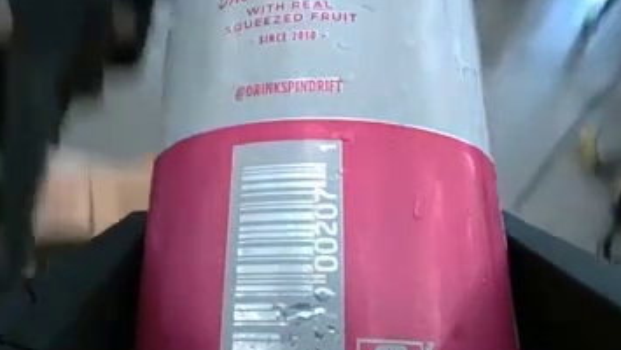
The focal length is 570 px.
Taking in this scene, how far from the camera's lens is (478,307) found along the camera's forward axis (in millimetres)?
80

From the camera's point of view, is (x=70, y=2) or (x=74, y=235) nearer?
(x=70, y=2)

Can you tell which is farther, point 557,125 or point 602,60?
point 602,60

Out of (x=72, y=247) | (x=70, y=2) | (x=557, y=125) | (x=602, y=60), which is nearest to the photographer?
(x=70, y=2)

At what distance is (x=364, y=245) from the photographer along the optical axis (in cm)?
7.6

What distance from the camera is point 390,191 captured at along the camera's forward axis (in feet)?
0.26

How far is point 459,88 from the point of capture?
0.304 feet

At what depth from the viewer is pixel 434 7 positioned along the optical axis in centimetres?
9.5

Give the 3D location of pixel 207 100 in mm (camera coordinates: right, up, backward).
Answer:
(-16, 12, -88)

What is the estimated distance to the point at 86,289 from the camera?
2.85 inches

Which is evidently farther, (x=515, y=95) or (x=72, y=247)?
(x=515, y=95)

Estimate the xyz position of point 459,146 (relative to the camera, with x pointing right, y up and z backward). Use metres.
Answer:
(0.023, 0.005, -0.088)

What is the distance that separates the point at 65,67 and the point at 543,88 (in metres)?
3.18

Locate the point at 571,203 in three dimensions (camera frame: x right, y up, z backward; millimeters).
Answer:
(1012, -108, -2288)

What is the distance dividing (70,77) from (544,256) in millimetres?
147

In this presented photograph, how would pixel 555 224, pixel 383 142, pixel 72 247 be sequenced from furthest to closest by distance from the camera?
1. pixel 555 224
2. pixel 72 247
3. pixel 383 142

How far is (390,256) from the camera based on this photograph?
0.08 meters

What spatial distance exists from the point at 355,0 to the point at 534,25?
4.07m

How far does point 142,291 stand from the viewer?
0.09 m

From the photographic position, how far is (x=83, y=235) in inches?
20.67

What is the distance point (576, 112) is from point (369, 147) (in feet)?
10.29

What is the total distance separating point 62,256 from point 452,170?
48.6cm

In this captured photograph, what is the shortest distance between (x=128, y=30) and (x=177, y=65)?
101 mm
